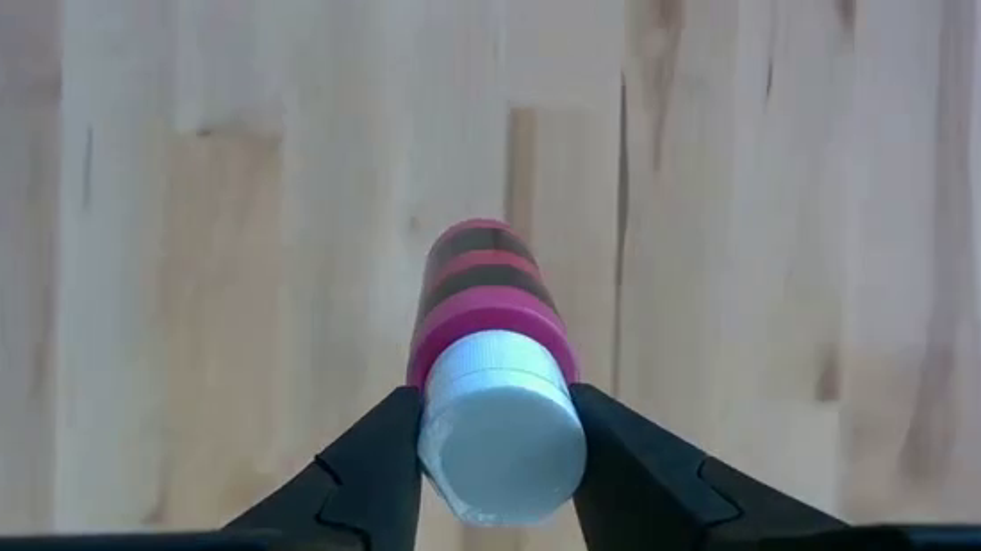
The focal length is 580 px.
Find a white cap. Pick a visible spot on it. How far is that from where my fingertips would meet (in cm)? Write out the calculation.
Where the fingertips would meet: at (505, 416), depth ≈ 10.9 cm
White cap: at (502, 446), depth ≈ 8.9 cm
Forward = object depth - fingertip depth = 8.9 - 10.9 = -2.0 cm
Right of the fingertips ≈ -0.2 cm
Down from the fingertips ≈ 0.1 cm
Straight-line distance = √(forward² + right² + down²) = √((-2.0)² + (-0.2)² + 0.1²) = 2.0 cm
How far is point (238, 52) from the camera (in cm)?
22.8
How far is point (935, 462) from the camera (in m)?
0.221
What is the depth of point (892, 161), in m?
0.220
